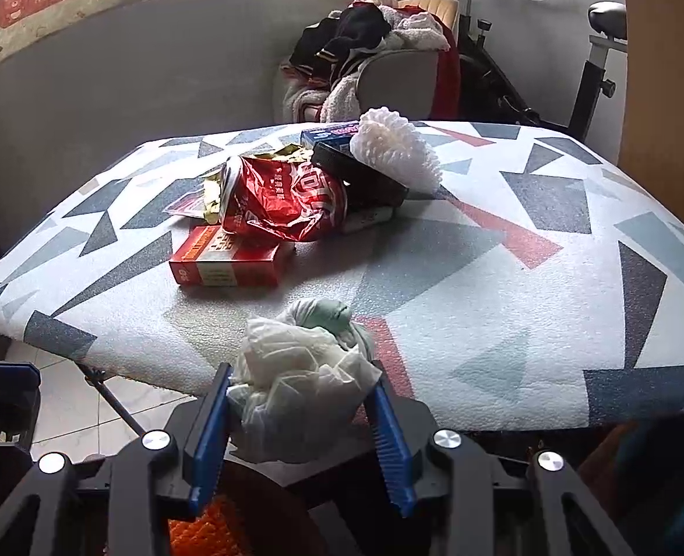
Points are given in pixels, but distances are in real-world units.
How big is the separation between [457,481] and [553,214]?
12.81 inches

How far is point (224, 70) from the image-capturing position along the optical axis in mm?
1154

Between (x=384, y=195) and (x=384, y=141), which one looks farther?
(x=384, y=195)

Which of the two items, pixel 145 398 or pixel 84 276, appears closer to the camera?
pixel 84 276

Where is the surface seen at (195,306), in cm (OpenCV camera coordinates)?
(-10.8, 2.1, 24.9)

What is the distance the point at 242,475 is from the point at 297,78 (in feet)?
3.976

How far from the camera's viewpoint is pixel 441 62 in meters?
0.920

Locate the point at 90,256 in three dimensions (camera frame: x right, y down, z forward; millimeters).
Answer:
(-281, -26, 331)

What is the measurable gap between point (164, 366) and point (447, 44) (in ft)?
3.598

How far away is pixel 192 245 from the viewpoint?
0.895ft

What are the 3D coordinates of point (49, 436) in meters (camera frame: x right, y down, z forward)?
(-0.755, 0.422, 0.636)

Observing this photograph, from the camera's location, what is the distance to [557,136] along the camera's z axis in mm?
535

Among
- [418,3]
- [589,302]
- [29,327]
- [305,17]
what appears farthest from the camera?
[305,17]

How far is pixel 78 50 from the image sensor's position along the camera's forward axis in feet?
2.760

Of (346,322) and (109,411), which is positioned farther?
(109,411)

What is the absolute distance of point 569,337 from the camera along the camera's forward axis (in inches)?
7.52

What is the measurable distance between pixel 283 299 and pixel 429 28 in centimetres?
100.3

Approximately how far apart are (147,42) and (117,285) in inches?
47.59

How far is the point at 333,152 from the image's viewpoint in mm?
281

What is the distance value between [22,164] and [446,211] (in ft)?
5.088

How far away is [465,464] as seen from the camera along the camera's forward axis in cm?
7.0

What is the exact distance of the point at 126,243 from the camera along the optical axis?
0.344 metres

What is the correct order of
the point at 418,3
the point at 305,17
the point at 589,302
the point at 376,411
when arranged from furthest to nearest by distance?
the point at 305,17
the point at 418,3
the point at 589,302
the point at 376,411
